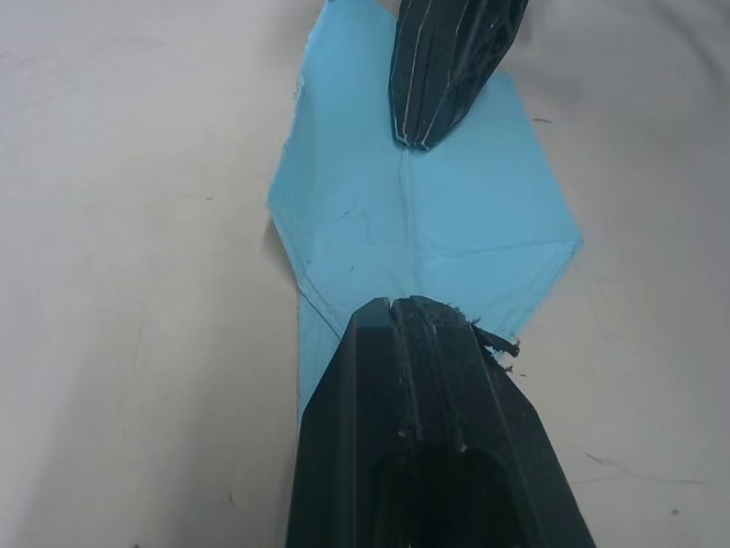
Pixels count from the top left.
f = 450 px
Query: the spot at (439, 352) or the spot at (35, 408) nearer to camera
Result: The spot at (439, 352).
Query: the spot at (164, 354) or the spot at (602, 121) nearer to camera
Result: The spot at (164, 354).
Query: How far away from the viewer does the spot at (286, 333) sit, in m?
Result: 0.097m.
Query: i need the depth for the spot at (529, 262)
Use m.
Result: 0.110m.
